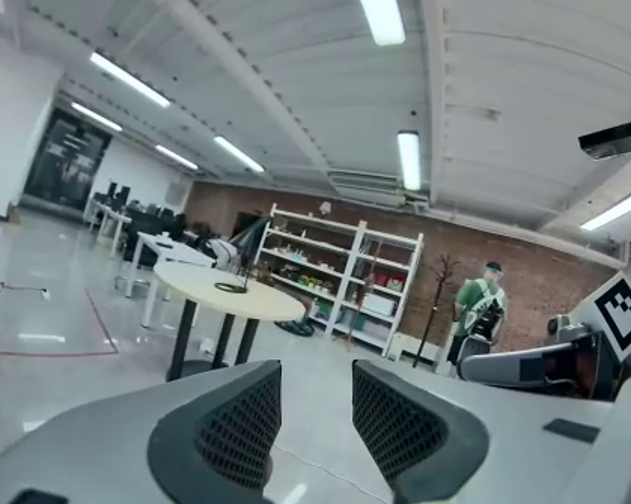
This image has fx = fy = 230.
The z-distance from the camera to the point at (339,148) is 3.3 m.
The z-distance from the camera to the point at (300,85) is 2.2 m.
The z-distance from the camera to the point at (125,342) is 1.4 m.
The z-distance from the camera to the point at (170,116) is 3.5 m.
The z-distance from the camera to the point at (250,142) is 4.0 m.
